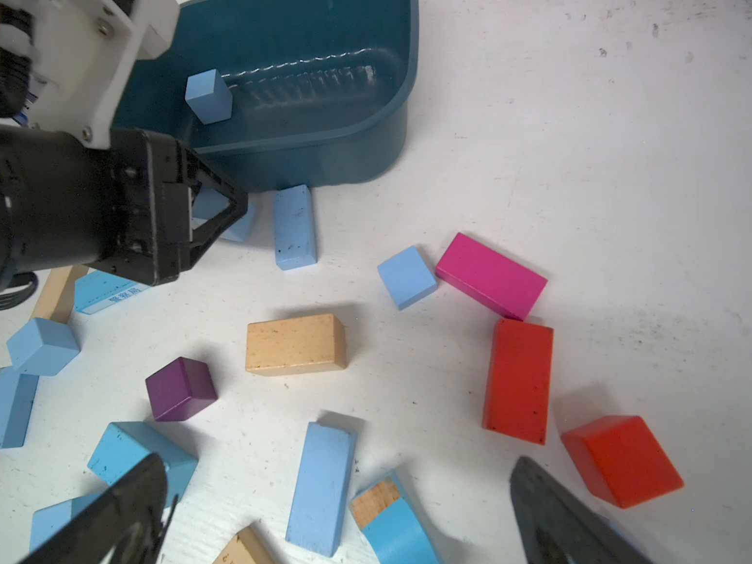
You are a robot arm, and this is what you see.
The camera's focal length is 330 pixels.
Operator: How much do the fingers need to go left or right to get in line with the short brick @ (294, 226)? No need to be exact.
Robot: Left 4 cm
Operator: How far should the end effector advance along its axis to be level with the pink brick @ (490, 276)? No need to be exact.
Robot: 13 cm
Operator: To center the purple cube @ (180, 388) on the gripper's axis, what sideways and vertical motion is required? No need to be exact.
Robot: Left 11 cm, down 6 cm
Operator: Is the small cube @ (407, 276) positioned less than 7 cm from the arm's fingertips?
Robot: No
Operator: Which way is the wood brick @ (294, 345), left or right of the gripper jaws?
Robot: Left
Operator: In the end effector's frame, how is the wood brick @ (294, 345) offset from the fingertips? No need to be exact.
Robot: Left 3 cm, down 3 cm, forward 11 cm
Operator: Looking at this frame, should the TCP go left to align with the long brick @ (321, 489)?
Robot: Yes
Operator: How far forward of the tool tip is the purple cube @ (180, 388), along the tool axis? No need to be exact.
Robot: 10 cm
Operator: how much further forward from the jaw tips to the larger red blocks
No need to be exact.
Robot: 8 cm
